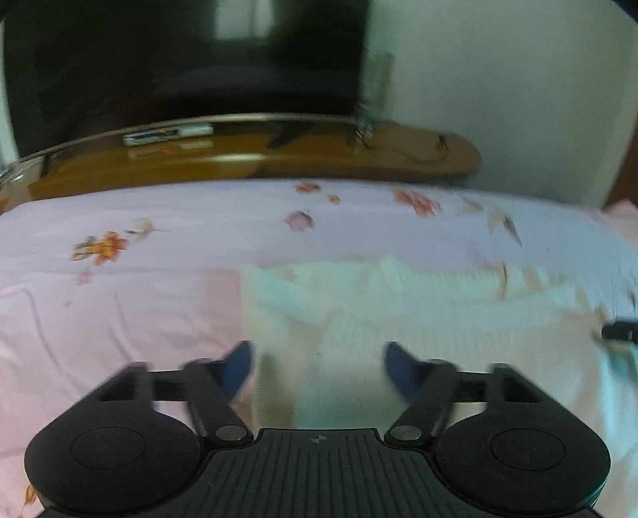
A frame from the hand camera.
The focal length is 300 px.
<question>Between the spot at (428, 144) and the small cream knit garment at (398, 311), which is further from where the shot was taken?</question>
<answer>the spot at (428, 144)</answer>
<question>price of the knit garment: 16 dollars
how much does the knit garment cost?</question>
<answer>the knit garment costs 16 dollars.</answer>
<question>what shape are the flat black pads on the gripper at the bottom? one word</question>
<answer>round</answer>
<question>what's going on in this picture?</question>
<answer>a black gripper is over a cream knit garment lying on a pale pink floral sheet, with a dark screen and a wooden shelf in the background.</answer>
